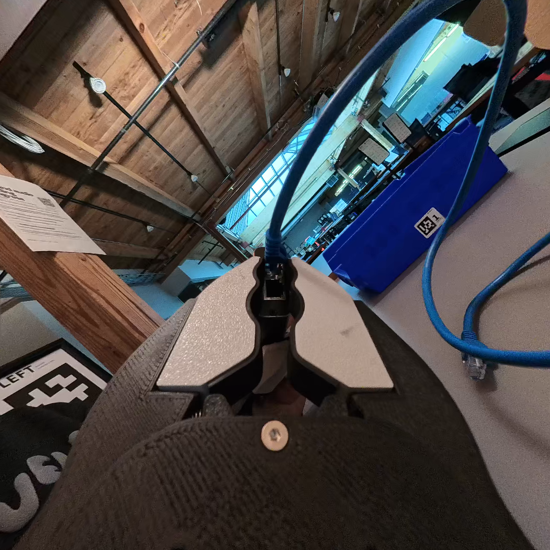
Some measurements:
**Question:** What's the depth of point 234,108 in this frame?
[A] 403 centimeters
[B] 1190 centimeters
[C] 578 centimeters
[D] 829 centimeters
**Answer:** A

**Question:** Tell me the distance from the viewpoint to the wooden post at pixel 74,291.
[A] 53 centimeters
[B] 77 centimeters
**Answer:** B

**Question:** distance the grey table at pixel 506,446 and the wooden post at pixel 74,291
[A] 225 centimeters
[B] 151 centimeters
[C] 334 centimeters
[D] 102 centimeters
**Answer:** D

**Question:** Say which is nearer to the lens: the switch at pixel 272,300 or the blue bin at pixel 416,226.
[A] the blue bin
[B] the switch
**Answer:** B

